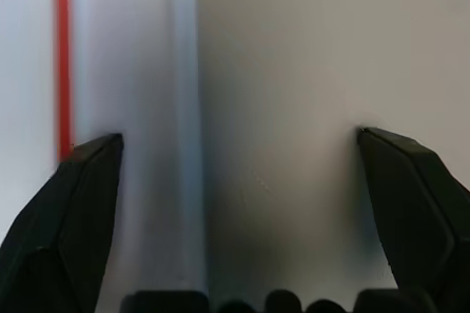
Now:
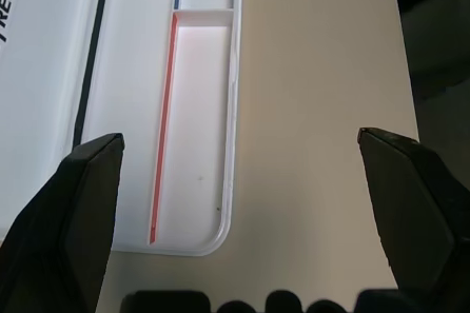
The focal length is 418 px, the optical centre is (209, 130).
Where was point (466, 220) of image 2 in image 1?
on the gripper
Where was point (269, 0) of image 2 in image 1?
out of view
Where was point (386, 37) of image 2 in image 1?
out of view
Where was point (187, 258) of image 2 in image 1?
out of view
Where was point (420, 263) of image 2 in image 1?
on the gripper
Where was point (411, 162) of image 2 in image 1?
on the gripper
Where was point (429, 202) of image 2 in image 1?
on the gripper
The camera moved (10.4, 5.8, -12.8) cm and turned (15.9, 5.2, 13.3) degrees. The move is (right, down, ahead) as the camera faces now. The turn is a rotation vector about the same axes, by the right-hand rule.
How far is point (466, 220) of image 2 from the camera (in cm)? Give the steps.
In image 1: it moves with the camera, so can't triangulate
Depth ≈ 7.8 cm
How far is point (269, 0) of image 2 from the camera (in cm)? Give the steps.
In image 1: out of view, so can't triangulate
Depth ≈ 25.5 cm
